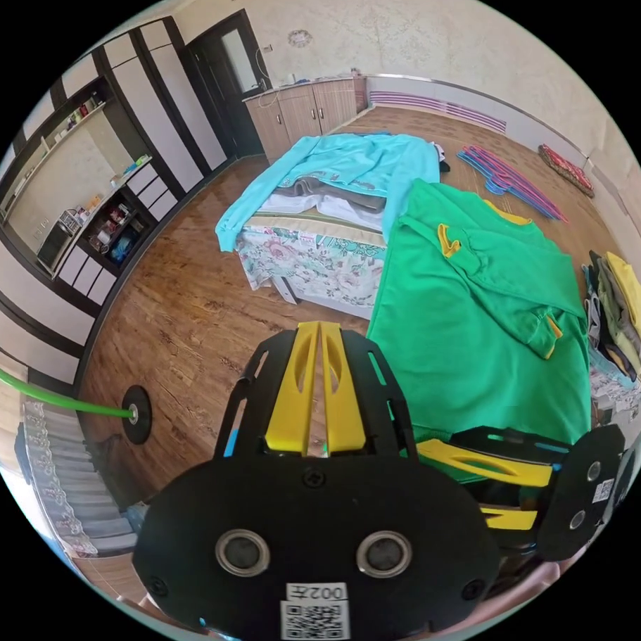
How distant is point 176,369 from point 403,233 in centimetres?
131.1

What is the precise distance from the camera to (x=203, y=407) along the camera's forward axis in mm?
870

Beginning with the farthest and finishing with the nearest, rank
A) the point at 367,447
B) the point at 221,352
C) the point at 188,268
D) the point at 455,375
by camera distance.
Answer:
1. the point at 188,268
2. the point at 221,352
3. the point at 455,375
4. the point at 367,447

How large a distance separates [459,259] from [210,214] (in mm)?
2132

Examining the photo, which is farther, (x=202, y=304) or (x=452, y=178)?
(x=202, y=304)

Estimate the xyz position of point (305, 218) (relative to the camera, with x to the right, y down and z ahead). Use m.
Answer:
(-0.039, -0.255, 0.459)

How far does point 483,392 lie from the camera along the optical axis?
0.211 metres

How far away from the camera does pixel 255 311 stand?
1.045 m

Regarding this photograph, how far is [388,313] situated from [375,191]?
33.4 cm

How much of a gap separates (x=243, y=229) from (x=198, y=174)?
2.589m

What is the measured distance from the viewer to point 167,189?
164.6 centimetres

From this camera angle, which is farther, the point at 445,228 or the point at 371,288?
the point at 371,288

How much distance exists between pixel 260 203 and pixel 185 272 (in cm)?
121.4

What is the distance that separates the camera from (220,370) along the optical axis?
938mm

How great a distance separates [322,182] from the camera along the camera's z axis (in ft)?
1.526

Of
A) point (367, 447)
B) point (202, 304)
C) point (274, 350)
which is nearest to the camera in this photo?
point (367, 447)

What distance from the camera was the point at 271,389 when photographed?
7.8 centimetres

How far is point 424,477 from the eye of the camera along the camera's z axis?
43 mm

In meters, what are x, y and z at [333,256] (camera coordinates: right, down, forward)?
(0.031, -0.158, 0.474)

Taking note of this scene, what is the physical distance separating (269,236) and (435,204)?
1.403 ft

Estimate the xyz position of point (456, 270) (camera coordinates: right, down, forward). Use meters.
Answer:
(0.245, -0.091, 0.303)

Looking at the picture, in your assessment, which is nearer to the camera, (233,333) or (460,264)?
(460,264)

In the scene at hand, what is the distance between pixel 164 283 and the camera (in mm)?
1350
